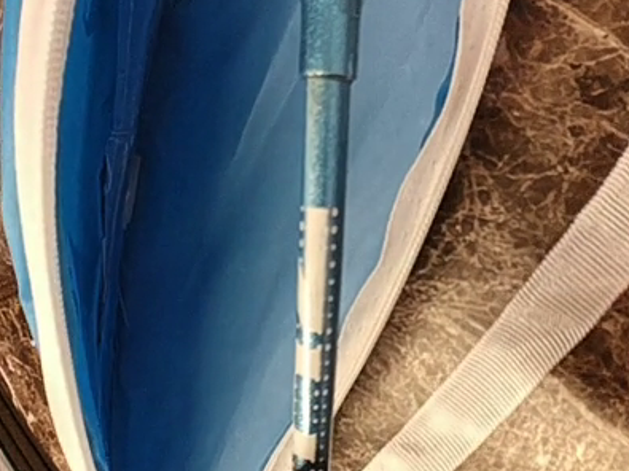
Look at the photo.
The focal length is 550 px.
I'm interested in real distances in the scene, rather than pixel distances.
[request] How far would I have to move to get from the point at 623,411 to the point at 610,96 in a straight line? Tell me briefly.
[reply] Looks like 72 millimeters.
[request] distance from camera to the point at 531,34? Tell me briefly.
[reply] 114 millimeters, roughly.
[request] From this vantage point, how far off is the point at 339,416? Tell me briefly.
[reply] Maybe 161 millimeters.
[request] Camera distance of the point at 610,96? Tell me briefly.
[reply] Its depth is about 105 millimeters.
